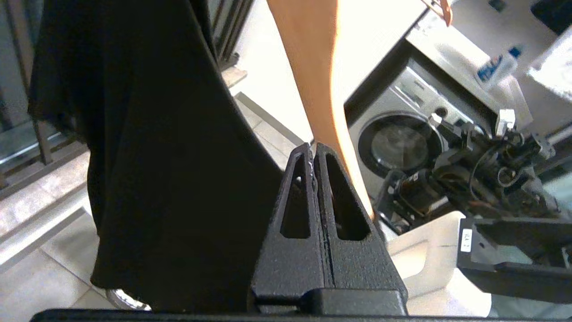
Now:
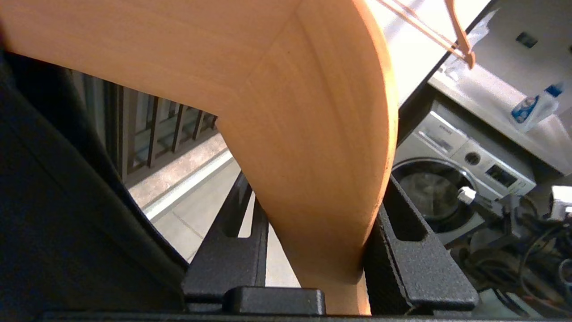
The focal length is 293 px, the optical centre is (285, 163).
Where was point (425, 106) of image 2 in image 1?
[402, 63]
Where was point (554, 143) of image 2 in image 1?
[512, 103]
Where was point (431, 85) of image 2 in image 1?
[408, 42]
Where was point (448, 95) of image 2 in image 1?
[424, 53]
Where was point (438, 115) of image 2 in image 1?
[413, 71]
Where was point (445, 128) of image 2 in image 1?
[419, 83]
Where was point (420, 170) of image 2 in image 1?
[394, 124]
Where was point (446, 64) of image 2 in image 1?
[424, 22]
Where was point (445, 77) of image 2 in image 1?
[422, 35]
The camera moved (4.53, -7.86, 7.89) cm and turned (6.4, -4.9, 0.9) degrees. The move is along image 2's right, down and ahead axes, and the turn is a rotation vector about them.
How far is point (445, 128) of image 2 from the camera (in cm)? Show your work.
Same point in image 1: (419, 83)
Lens distortion: small
Corrected for the turn = (419, 83) rotated by (-6.4, 4.9, -0.9) degrees = (446, 112)
Disparity in y = 112 − 128 = -16 px
Pixels from centre = 112 − 163 = -51 px
Depth = (focal length × move down − pixels from centre × move ahead) ÷ disparity = (293 × (-7.86) − (-51) × 7.89) ÷ (-16) = (-2302.98 − (-402.39)) ÷ (-16) = -1900.59 ÷ (-16) = 118.8 cm
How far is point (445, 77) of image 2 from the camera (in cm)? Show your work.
Same point in image 1: (422, 35)
Lens distortion: small
Corrected for the turn = (422, 35) rotated by (-6.4, 4.9, -0.9) degrees = (445, 65)
Disparity in y = 65 − 77 = -12 px
Pixels from centre = 65 − 163 = -98 px
Depth = (focal length × move down − pixels from centre × move ahead) ÷ disparity = (293 × (-7.86) − (-98) × 7.89) ÷ (-12) = (-2302.98 − (-773.22)) ÷ (-12) = -1529.76 ÷ (-12) = 127.5 cm
